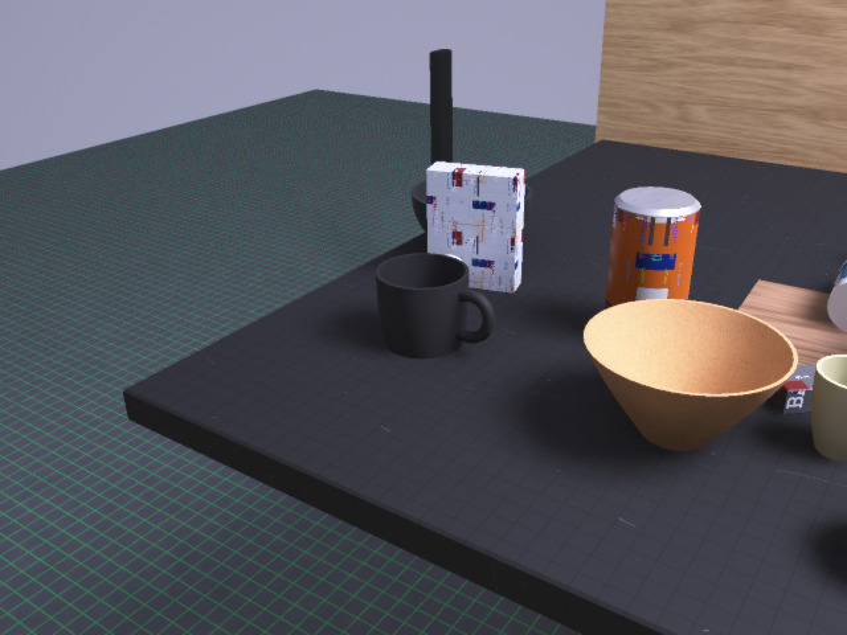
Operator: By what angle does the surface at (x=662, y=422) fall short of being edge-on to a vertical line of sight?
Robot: 33 deg
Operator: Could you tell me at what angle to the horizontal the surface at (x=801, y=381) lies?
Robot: 0 deg
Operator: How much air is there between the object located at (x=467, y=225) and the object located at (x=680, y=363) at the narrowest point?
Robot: 182 millimetres
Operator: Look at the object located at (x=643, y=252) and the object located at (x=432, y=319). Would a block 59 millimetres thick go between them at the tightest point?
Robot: yes
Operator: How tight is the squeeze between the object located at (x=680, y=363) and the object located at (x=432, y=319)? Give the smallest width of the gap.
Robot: 94 millimetres
